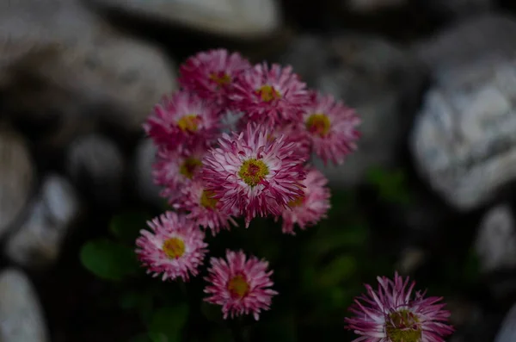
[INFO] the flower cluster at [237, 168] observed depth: 31.2 centimeters.
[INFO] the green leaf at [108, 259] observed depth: 39.7 centimeters.
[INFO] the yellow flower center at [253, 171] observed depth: 30.9 centimeters.
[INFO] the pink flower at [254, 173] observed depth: 30.9 centimeters.
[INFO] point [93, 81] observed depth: 55.1 centimeters.
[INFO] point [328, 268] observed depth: 44.1 centimeters.
